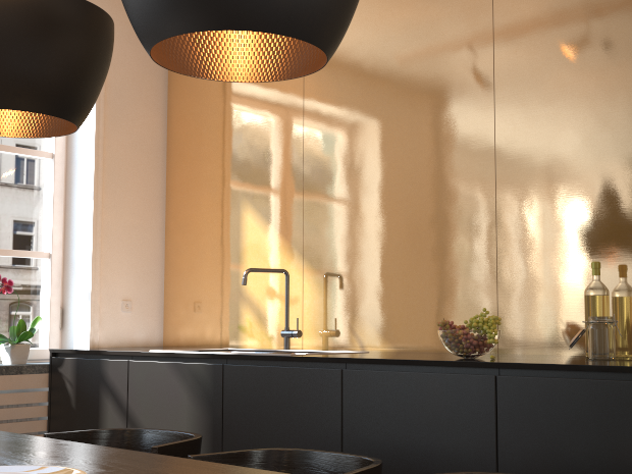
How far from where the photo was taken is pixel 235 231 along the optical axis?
4.66 metres

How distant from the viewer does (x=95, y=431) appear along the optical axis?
2899 mm

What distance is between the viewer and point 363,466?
2.26m

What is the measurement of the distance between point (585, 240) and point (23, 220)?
166 feet

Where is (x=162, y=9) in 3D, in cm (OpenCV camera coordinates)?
(-22, -32, 128)

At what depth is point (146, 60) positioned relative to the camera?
5037 mm

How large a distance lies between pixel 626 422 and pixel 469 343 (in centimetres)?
67

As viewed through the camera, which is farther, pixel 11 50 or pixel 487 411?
pixel 487 411

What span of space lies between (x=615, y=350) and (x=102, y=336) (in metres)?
2.74

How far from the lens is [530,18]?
3.56 m

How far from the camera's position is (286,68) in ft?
5.05

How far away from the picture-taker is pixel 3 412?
428 centimetres

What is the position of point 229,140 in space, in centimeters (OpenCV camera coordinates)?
(-45, -51, 474)

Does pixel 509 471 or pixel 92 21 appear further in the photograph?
pixel 509 471

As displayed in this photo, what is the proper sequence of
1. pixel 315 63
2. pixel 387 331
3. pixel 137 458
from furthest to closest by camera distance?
pixel 387 331 → pixel 137 458 → pixel 315 63

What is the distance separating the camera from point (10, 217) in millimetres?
50716

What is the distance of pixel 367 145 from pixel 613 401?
193 centimetres

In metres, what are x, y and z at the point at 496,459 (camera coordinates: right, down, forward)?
(0.55, 0.68, 2.73)

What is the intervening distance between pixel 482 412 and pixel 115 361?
6.35 ft

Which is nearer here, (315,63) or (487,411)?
(315,63)

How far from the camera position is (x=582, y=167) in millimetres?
3361

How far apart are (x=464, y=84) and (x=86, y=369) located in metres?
2.16

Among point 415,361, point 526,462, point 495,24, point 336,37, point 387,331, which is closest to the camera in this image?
point 336,37
